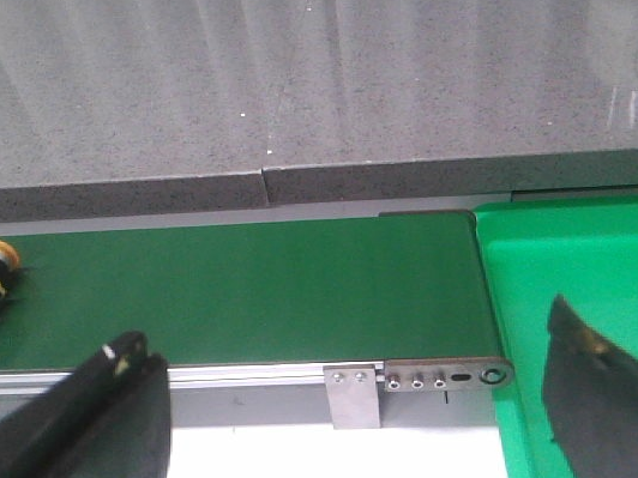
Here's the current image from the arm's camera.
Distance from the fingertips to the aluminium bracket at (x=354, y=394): 0.294 m.
